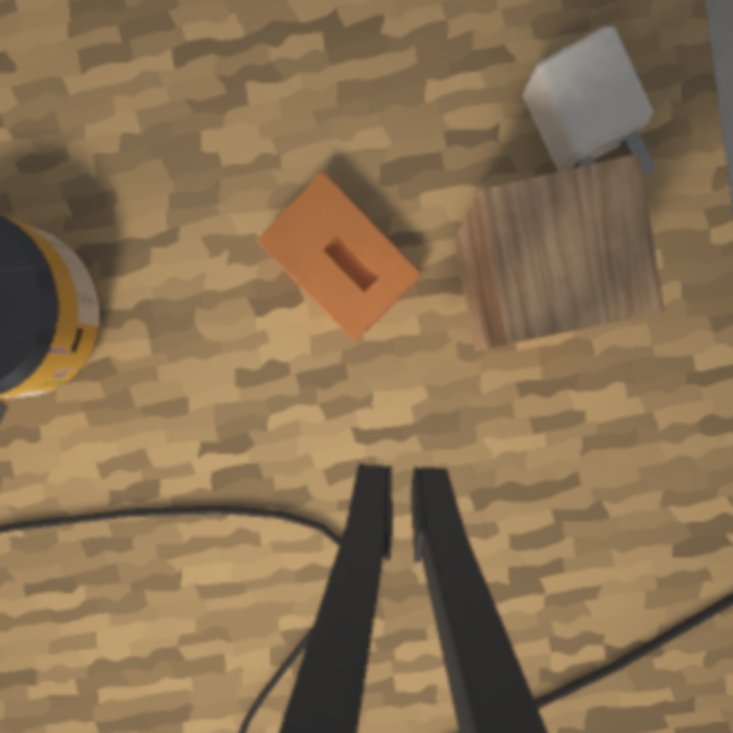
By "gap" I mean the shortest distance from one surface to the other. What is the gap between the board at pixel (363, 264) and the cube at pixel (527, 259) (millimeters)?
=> 20
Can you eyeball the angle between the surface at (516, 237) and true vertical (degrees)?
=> 90
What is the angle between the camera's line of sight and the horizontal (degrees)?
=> 87
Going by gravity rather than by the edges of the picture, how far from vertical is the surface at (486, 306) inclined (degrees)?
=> 0
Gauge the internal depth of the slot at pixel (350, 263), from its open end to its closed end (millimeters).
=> 7
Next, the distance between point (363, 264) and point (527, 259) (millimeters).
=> 79
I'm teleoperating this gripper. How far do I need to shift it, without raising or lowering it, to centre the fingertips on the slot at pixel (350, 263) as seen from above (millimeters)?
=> 88
